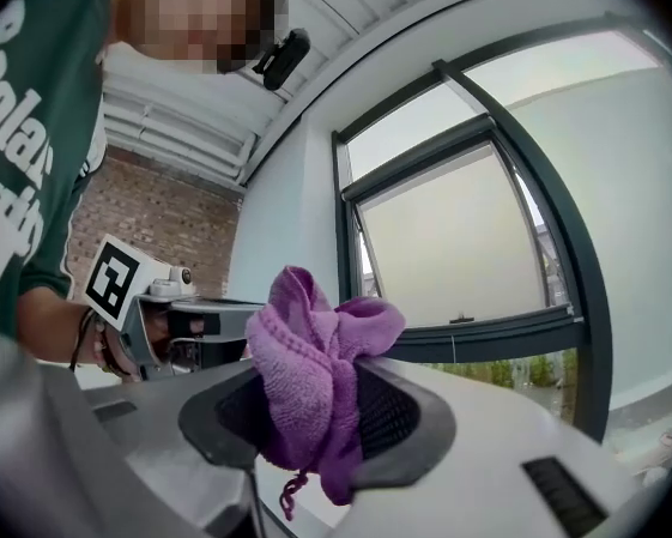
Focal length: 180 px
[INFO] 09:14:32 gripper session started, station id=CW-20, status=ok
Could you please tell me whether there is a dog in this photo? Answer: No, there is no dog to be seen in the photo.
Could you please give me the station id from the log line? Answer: The station id is CW-20.
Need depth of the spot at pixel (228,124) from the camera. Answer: 48.4 inches
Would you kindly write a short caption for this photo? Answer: A gripper holds a crumpled purple cloth in a room with a large window.
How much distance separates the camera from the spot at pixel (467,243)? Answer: 27.1 inches
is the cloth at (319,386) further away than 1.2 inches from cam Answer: Yes
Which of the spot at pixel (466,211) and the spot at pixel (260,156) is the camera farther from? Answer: The spot at pixel (260,156)
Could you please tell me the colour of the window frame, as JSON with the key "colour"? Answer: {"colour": "dark grey"}
